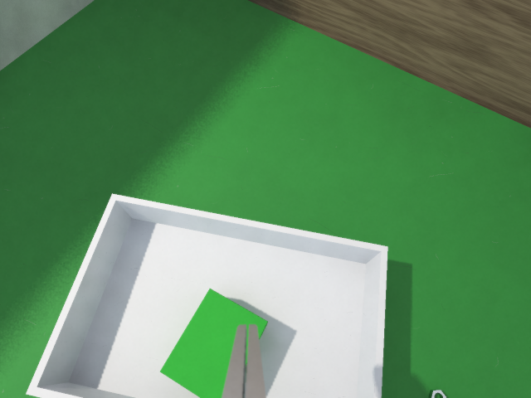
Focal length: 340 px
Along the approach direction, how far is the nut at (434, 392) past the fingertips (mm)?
37 millimetres.
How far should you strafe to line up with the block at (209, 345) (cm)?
Left: 3.0 centimetres.
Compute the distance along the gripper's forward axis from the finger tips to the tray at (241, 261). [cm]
12.1 centimetres.
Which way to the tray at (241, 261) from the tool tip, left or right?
Left.
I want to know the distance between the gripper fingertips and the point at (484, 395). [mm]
226 millimetres.
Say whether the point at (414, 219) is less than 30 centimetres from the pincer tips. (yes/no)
Yes.
